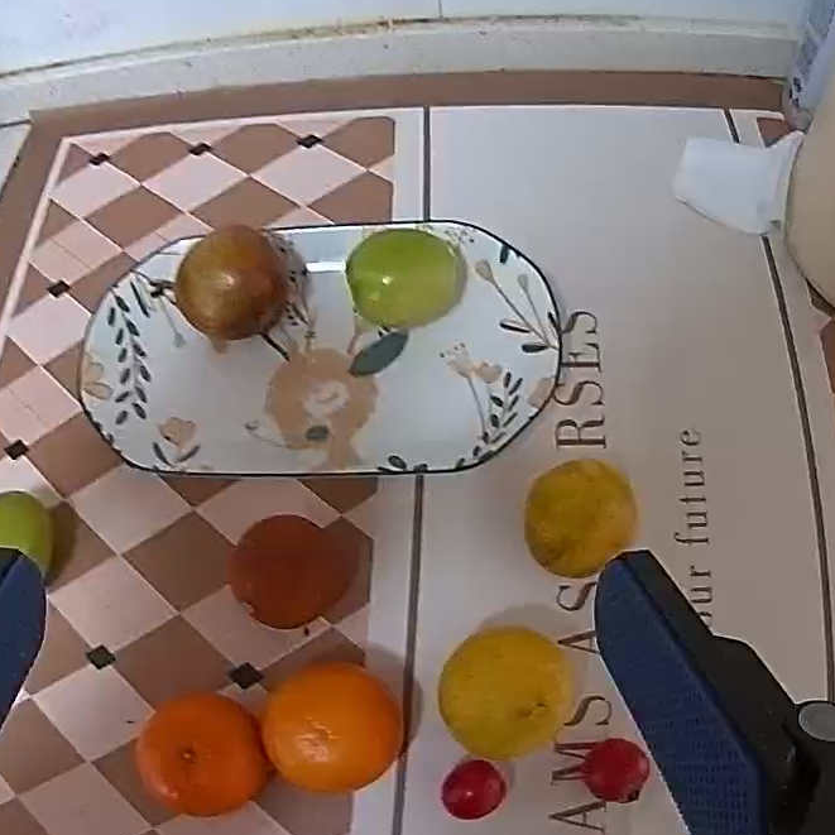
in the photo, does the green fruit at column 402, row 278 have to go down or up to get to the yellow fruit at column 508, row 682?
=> down
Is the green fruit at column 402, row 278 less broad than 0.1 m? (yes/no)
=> yes
